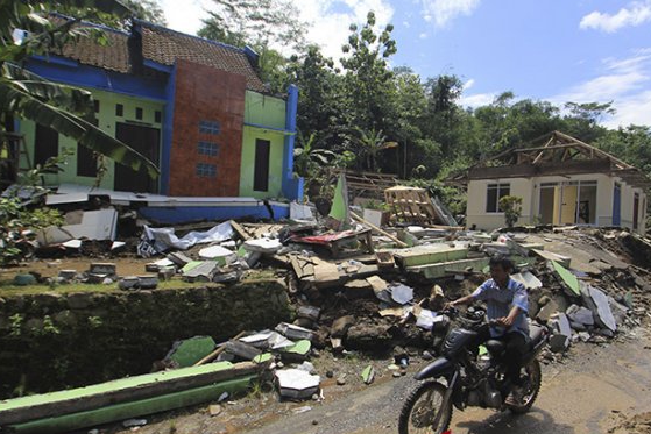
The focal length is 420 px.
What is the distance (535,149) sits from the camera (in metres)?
20.5

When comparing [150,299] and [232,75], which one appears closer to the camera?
[150,299]

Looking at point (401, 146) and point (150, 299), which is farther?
point (401, 146)

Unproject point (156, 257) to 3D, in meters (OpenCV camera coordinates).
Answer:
(-3.73, 0.90, 9.35)

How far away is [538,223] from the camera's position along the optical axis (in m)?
19.4

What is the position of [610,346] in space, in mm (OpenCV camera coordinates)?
(4925, 2231, 7094)

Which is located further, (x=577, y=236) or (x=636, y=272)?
(x=577, y=236)

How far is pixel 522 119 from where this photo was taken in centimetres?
3597

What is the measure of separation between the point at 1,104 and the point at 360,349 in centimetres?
595

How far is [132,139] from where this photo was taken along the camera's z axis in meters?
12.9

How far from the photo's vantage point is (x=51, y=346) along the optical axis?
17.8 feet

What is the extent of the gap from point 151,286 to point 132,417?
1.98m

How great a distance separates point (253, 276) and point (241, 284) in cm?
47

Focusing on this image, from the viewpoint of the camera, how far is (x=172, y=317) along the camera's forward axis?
624cm

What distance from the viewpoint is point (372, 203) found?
2076cm

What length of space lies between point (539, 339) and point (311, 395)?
2.75 m

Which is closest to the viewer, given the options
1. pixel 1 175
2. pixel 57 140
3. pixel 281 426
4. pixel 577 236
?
pixel 281 426

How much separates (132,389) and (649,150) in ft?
147

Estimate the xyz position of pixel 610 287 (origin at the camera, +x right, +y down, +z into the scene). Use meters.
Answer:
(6.69, 1.67, 9.67)

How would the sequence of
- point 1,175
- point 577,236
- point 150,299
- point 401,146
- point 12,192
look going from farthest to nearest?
point 401,146, point 577,236, point 1,175, point 12,192, point 150,299

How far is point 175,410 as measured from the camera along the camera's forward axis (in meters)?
4.89

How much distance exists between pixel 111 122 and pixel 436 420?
40.3 ft

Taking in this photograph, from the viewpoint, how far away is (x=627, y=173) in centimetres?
1802
